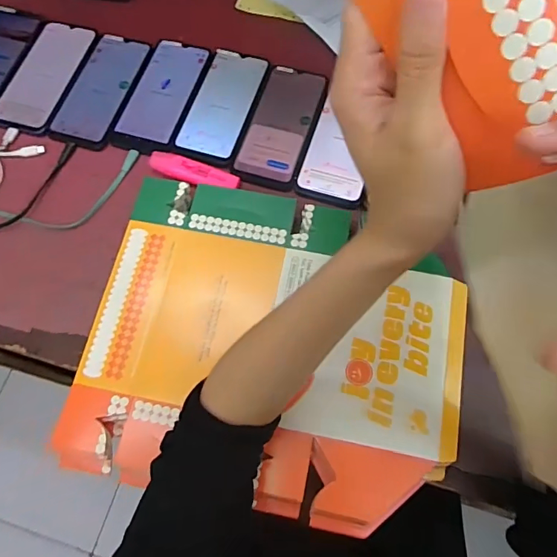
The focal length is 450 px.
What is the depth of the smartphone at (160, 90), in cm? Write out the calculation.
Edges: (182, 45), (134, 149)
Actual size across the view ≈ 14.2 cm
Apparent size = √((182 − 134)² + (149 − 45)²) = 115 px
Distance from the camera = focal length × actual size / apparent size = 450 × 14.2 / 115 = 55.6 cm
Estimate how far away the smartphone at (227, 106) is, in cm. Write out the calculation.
Edges: (239, 54), (199, 155)
Actual size across the view ≈ 13.1 cm
Apparent size = √((239 − 199)² + (155 − 54)²) = 109 px
Distance from the camera = focal length × actual size / apparent size = 450 × 13.1 / 109 = 54.1 cm
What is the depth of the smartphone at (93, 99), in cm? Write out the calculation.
Edges: (122, 38), (73, 142)
Actual size across the view ≈ 14.4 cm
Apparent size = √((122 − 73)² + (142 − 38)²) = 115 px
Distance from the camera = focal length × actual size / apparent size = 450 × 14.4 / 115 = 56.3 cm
